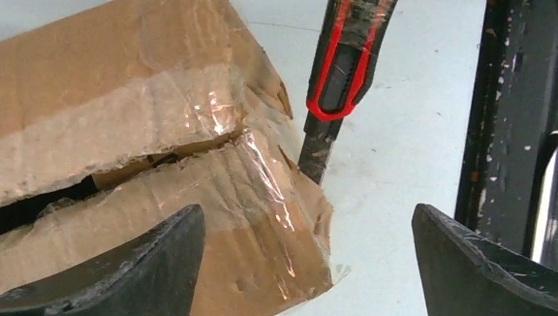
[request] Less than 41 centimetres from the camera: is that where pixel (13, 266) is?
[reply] Yes
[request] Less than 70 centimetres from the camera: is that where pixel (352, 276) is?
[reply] Yes
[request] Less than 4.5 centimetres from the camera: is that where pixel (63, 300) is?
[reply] No
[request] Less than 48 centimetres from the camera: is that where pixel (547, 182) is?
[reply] Yes
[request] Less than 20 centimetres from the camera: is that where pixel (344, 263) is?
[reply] No
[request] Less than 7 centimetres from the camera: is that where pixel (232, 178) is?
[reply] No
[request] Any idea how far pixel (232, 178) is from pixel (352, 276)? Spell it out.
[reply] Twenty-three centimetres
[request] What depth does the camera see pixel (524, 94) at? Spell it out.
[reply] Thirty-three centimetres
